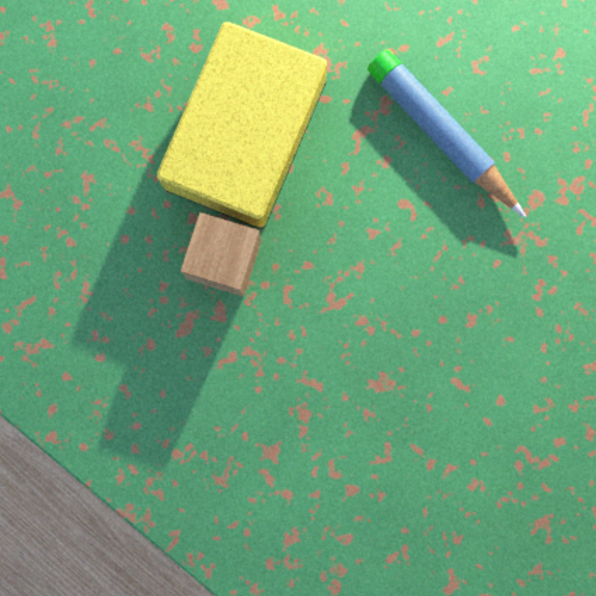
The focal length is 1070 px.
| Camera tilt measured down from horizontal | 83 deg |
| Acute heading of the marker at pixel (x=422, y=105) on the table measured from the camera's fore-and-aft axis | 37 deg |
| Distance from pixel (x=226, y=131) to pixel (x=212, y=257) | 79 mm |
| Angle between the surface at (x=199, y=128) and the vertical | 90 deg |
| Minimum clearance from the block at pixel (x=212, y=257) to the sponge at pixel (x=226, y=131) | 7 mm |
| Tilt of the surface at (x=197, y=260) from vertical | 90 deg |
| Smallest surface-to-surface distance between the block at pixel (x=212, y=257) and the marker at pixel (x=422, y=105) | 124 mm |
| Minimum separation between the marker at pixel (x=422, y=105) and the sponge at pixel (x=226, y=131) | 27 mm |
